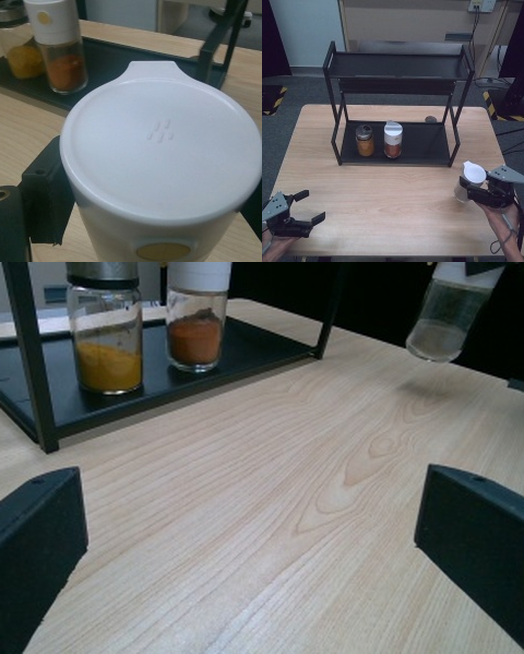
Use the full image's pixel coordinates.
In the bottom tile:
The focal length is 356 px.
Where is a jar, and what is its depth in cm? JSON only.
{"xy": [449, 315], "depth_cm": 39.6}
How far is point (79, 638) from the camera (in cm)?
16.5
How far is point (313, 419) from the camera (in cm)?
36.2
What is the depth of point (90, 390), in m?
0.339
